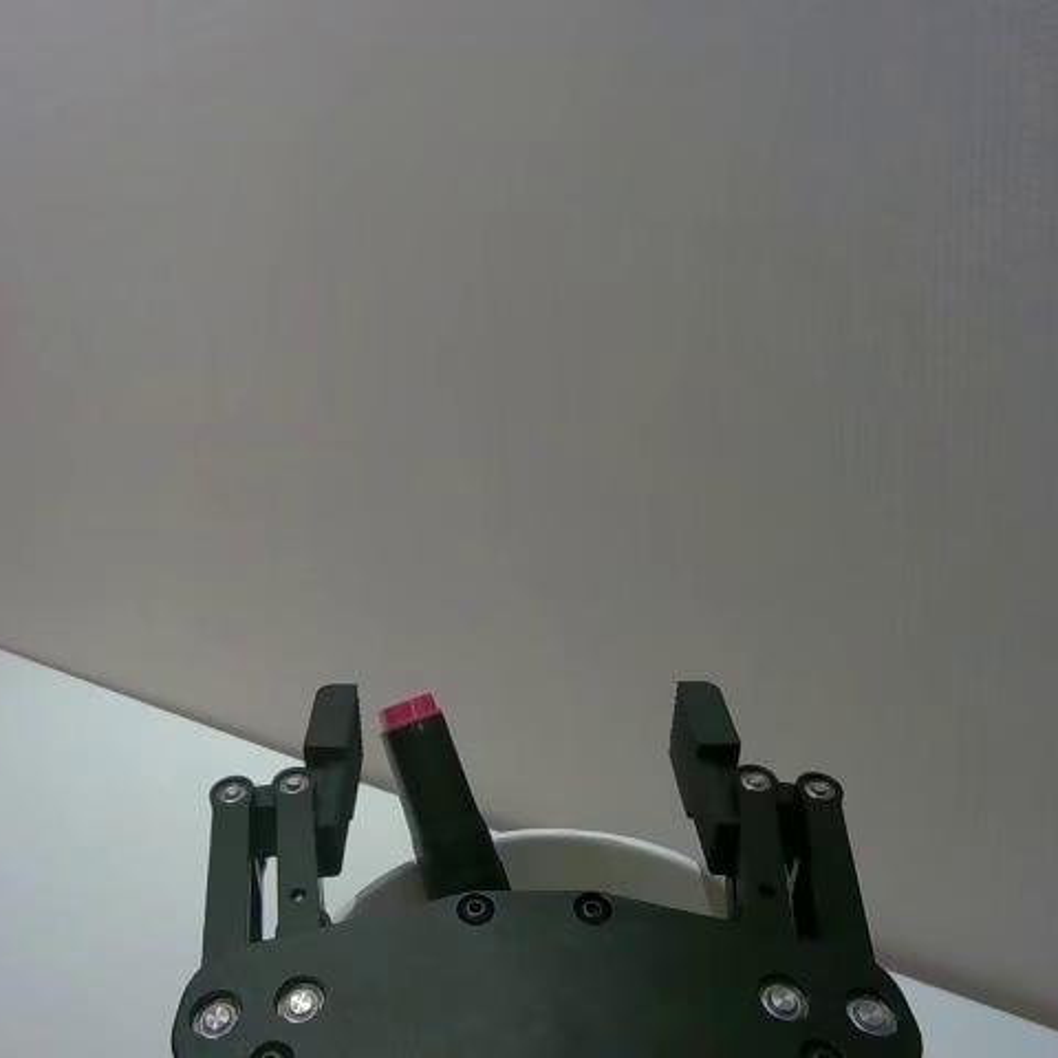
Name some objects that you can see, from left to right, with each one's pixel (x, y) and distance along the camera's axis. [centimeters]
1. black marker: [452, 845], 17.6 cm
2. white bowl: [532, 858], 18.4 cm

